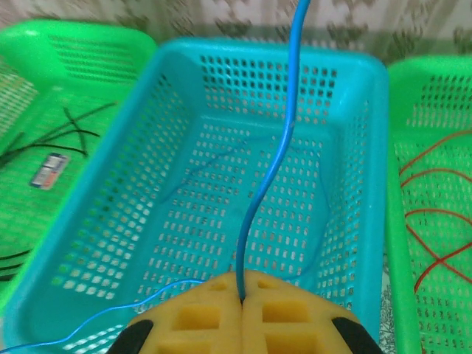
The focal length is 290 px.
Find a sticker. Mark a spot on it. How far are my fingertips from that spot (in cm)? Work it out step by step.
Where the fingertips would meet: at (241, 286), depth ≈ 9.3 cm
Sticker: at (54, 164), depth ≈ 39.8 cm
Forward = object depth - fingertip depth = 39.8 - 9.3 = 30.5 cm
Right of the fingertips ≈ -25.7 cm
Down from the fingertips ≈ -5.3 cm
Distance = √(forward² + right² + down²) = √(30.5² + (-25.7)² + (-5.3)²) = 40.2 cm
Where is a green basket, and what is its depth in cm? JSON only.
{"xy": [430, 86], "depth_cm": 32.7}
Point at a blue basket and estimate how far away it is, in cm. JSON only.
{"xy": [151, 217], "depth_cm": 34.3}
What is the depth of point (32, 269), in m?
0.227
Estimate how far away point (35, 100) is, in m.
0.455
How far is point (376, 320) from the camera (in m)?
0.187
